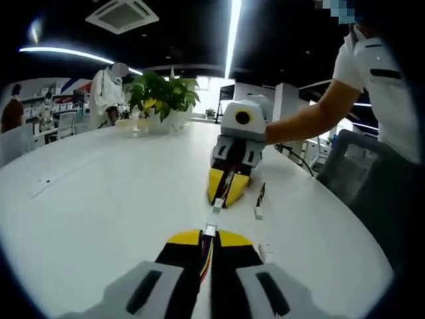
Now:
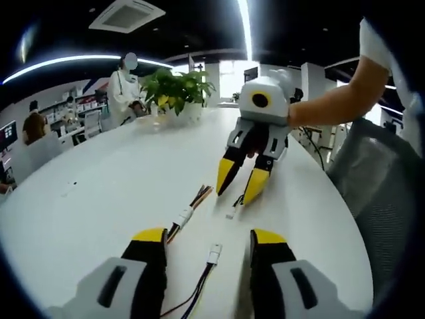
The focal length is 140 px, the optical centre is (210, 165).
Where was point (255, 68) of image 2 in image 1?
[232, 86]
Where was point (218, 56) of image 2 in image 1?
[196, 71]
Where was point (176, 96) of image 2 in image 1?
[163, 100]
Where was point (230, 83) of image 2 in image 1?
[205, 99]
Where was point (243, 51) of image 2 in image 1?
[222, 68]
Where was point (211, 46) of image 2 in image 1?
[192, 60]
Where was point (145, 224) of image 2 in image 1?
[158, 236]
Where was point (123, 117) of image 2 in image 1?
[100, 121]
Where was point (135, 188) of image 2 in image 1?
[128, 191]
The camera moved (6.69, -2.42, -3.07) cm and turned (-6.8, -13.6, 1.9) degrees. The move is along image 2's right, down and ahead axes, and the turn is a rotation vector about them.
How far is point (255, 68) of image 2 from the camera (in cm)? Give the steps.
Match in image 1: (232, 86)
Lens distortion: too large to triangulate
Depth by eye ~ 221.6 cm
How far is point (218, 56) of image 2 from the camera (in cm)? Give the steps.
Match in image 1: (196, 71)
Lens distortion: too large to triangulate
Depth by eye ~ 414.7 cm
